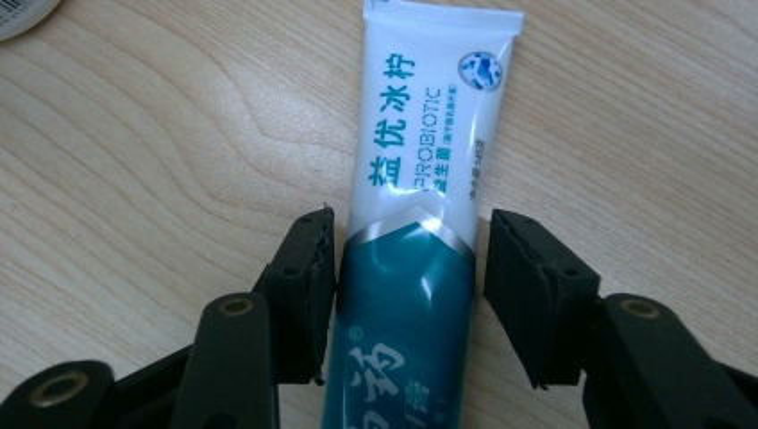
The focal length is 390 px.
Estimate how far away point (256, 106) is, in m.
0.119
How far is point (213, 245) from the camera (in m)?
0.115
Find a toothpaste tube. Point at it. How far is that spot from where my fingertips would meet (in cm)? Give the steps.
Where the fingertips would meet: pixel (409, 236), depth ≈ 11.2 cm
Toothpaste tube: pixel (438, 49), depth ≈ 10.7 cm
Ahead = object depth − fingertip depth = 10.7 − 11.2 = -0.5 cm
Right of the fingertips ≈ 0.8 cm
Down from the fingertips ≈ -5.2 cm
Straight-line distance = √(ahead² + right² + down²) = √((-0.5)² + 0.8² + (-5.2)²) = 5.3 cm
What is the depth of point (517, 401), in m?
0.107
